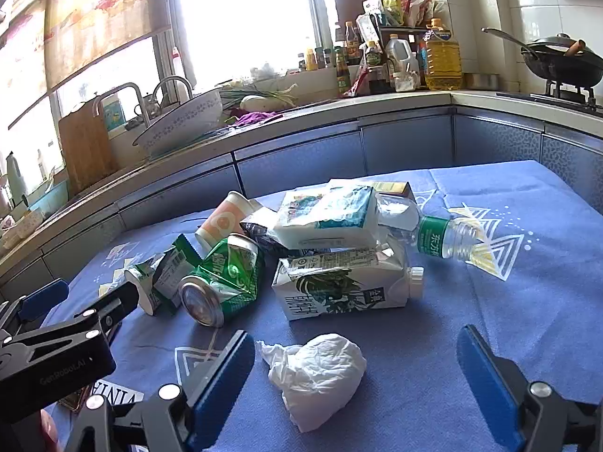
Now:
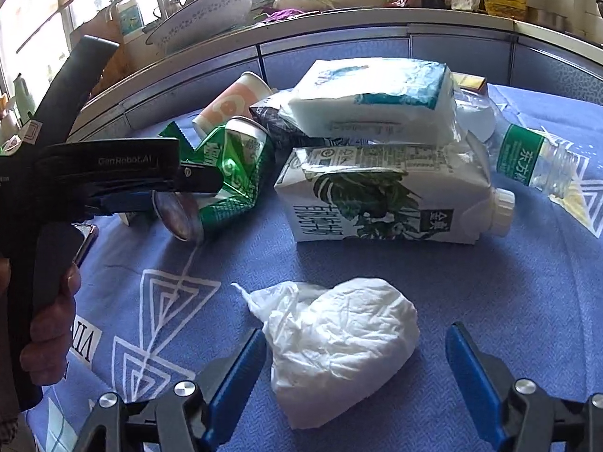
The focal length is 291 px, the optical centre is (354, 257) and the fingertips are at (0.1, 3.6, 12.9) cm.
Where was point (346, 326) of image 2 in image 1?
[320, 364]
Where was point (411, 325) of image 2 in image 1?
[358, 357]
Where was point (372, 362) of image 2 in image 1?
[339, 381]
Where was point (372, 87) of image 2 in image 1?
[324, 215]
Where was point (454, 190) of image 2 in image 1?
[381, 275]
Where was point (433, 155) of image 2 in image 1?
[367, 255]
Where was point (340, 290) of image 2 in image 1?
[311, 344]
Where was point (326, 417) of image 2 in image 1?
[320, 421]
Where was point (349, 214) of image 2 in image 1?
[320, 299]
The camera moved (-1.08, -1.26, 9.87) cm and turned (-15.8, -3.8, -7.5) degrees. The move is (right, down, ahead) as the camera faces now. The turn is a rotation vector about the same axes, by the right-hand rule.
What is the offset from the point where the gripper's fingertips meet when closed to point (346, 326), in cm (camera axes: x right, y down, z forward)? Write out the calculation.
In image 1: (320, 364)
Lens distortion: too large to triangulate
Depth by eye ≈ 11.6 cm
Right of the camera = (x − centre x) × depth ÷ focal length = (346 − 354) × 11.6 ÷ 291 = -0.3 cm
Down from the camera = (y − centre y) × depth ÷ focal length = (326 − 257) × 11.6 ÷ 291 = 2.8 cm
Offset = (right, down, depth) − fingertips = (-0.3, 2.8, 11.6) − (0.1, 3.6, 12.9) = (-0.4, -0.8, -1.3) cm
Between the fingers? maybe
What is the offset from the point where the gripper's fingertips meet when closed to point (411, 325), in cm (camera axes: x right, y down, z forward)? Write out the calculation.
In image 1: (358, 357)
Lens distortion: too large to triangulate
Depth by eye ≈ 12.8 cm
Right of the camera = (x − centre x) × depth ÷ focal length = (411 − 354) × 12.8 ÷ 291 = 2.5 cm
Down from the camera = (y − centre y) × depth ÷ focal length = (325 − 257) × 12.8 ÷ 291 = 3.0 cm
Offset = (right, down, depth) − fingertips = (2.5, 3.0, 12.8) − (0.1, 3.6, 12.9) = (2.4, -0.6, -0.1) cm
Between the fingers? maybe
